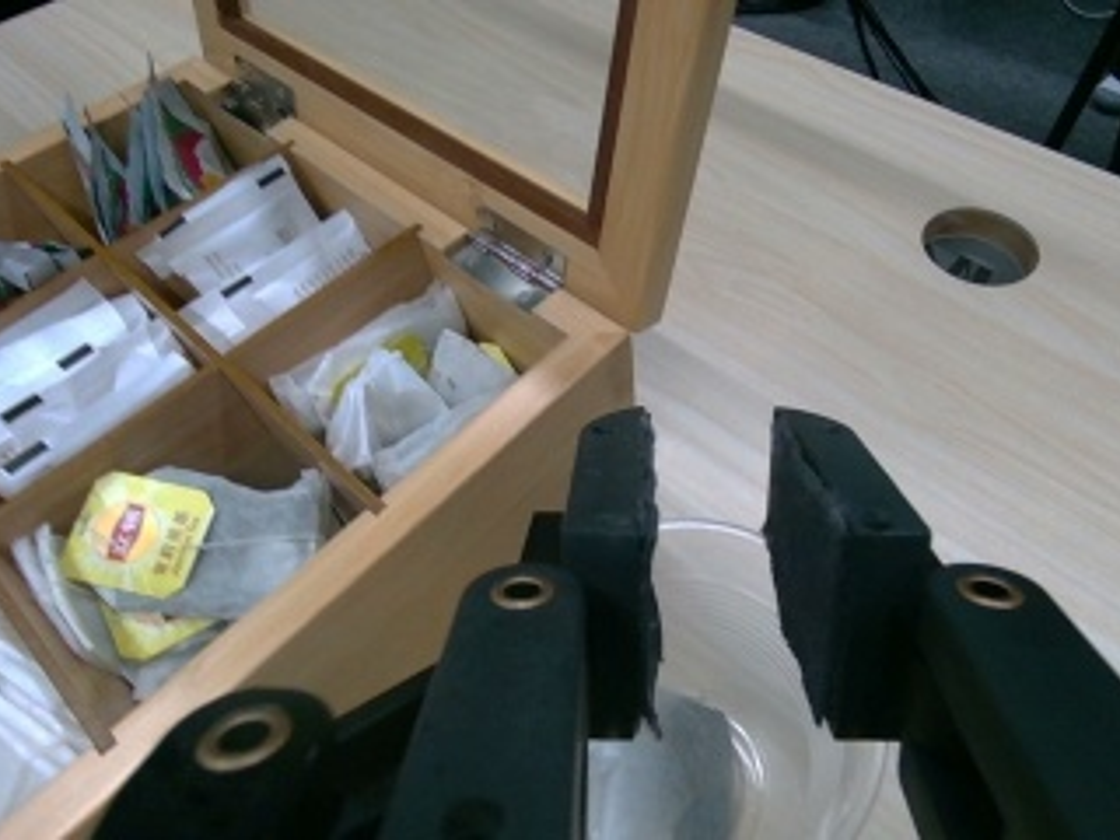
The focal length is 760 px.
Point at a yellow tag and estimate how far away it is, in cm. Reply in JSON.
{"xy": [141, 526], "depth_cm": 19.3}
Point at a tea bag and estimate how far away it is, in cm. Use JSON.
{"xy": [271, 523], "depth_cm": 19.3}
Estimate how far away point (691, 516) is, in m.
0.262
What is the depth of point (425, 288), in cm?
24.7
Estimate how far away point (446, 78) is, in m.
0.415
